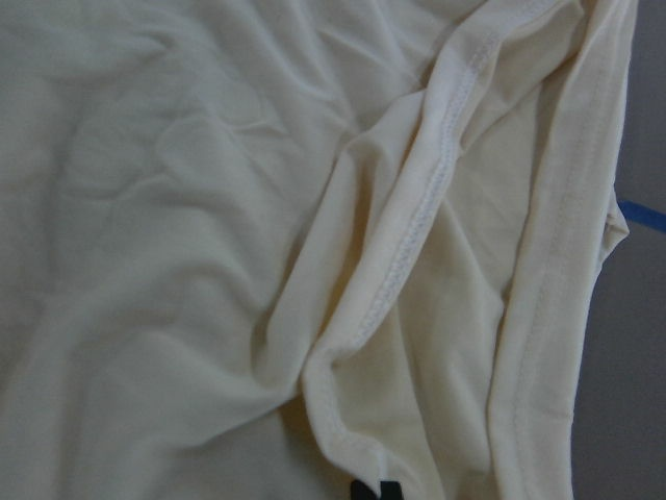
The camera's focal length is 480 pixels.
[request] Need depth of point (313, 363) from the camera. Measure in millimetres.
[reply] 168mm or so.
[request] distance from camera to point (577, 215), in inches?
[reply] About 8.4in from the camera.
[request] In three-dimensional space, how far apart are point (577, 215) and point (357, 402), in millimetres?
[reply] It's about 127mm.
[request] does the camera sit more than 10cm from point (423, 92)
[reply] yep
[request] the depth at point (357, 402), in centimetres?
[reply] 17.9cm, roughly.
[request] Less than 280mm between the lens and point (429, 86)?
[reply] yep
